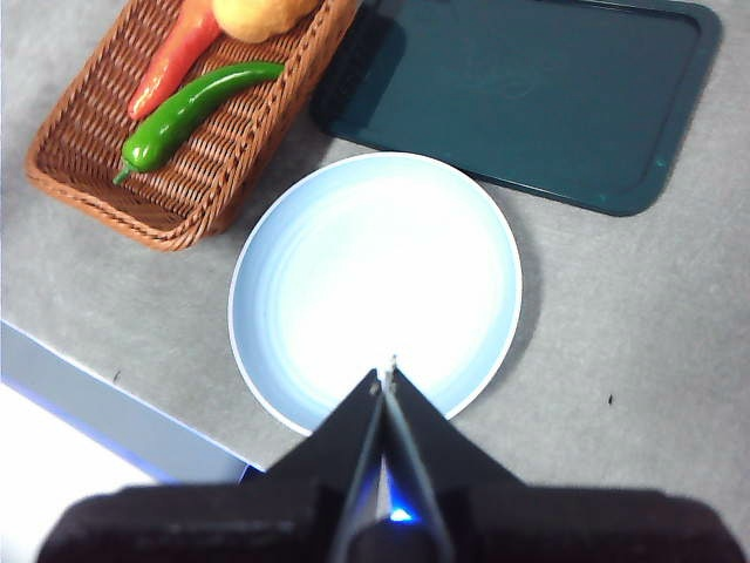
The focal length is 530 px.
(1) Where's the pepper relative to the claw, left or right?
Solution: left
(2) Required end-effector translation to the tray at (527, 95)? [mm]
Solution: 101 millimeters to the right / 58 millimeters up / 291 millimeters forward
(3) How far must I push the gripper forward so the fingertips line up with the blue plate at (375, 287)? [mm]
Solution: 235 millimeters
(4) How far does the blue plate sit to either side of the jaws? [mm]
Solution: 7 millimeters to the left
(5) Give the up/down error between the gripper's forward axis and the pepper, measured in the wrist camera view. [mm]
Solution: 46 millimeters up
